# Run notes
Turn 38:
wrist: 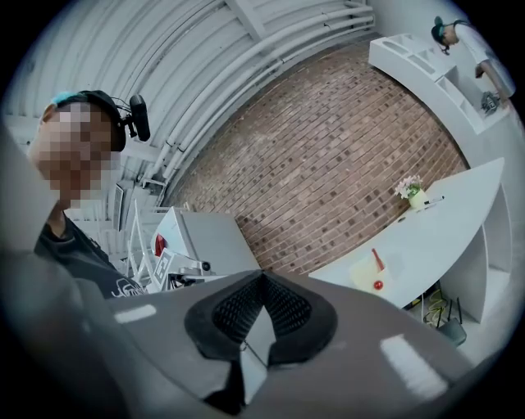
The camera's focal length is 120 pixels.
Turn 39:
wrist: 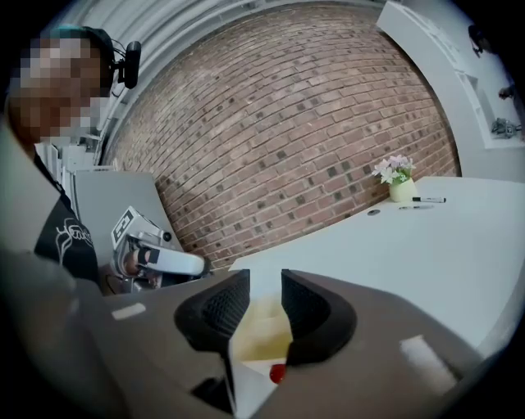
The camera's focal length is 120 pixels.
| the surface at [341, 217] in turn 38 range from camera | 783 millimetres |
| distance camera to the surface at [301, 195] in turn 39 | 576 millimetres |
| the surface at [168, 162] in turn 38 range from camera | 1420 millimetres |
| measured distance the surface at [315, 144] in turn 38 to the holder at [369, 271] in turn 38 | 907 millimetres |
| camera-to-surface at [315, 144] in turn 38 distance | 872 millimetres |
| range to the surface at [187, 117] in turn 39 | 612 millimetres |
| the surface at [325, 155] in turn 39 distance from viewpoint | 518 millimetres |
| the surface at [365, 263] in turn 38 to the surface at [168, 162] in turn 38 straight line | 2239 millimetres |
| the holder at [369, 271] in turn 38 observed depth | 421 millimetres |
